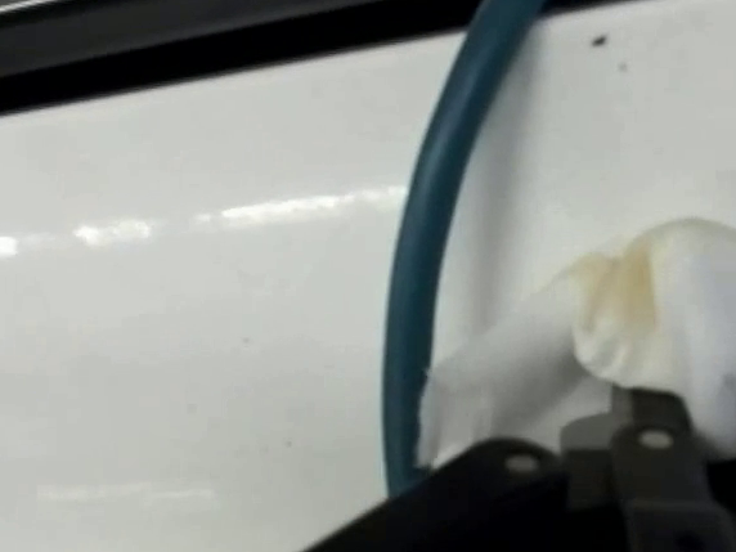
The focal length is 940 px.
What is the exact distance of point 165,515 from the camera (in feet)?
0.717

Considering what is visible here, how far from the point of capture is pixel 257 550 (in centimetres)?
21.3

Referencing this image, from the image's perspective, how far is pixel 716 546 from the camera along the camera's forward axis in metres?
0.092

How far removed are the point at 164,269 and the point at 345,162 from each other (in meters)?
0.047

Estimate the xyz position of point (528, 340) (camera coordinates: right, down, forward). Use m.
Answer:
(0.028, 0.011, 0.164)

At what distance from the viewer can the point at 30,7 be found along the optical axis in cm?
26.4

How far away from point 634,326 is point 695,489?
0.042 m

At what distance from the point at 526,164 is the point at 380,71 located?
0.102 feet

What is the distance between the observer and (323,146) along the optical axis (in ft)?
0.585

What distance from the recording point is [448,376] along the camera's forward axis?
17.2 centimetres

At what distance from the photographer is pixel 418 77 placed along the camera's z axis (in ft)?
0.552

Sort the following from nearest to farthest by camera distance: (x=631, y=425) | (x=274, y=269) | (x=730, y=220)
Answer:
(x=631, y=425) → (x=730, y=220) → (x=274, y=269)

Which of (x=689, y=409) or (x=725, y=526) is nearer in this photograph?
(x=725, y=526)

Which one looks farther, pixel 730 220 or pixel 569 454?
pixel 730 220

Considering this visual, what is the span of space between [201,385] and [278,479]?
26mm

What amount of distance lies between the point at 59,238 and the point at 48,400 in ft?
0.128

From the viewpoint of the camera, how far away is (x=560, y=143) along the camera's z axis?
0.529ft

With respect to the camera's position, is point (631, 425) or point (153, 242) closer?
point (631, 425)

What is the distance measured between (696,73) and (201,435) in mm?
126

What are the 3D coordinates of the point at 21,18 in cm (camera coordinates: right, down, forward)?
(-9.0, -6.7, 26.6)

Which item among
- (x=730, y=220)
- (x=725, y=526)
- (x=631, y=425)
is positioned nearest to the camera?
(x=725, y=526)

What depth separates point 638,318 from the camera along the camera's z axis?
147mm

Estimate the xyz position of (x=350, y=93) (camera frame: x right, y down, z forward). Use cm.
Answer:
(-0.3, -3.3, 17.4)
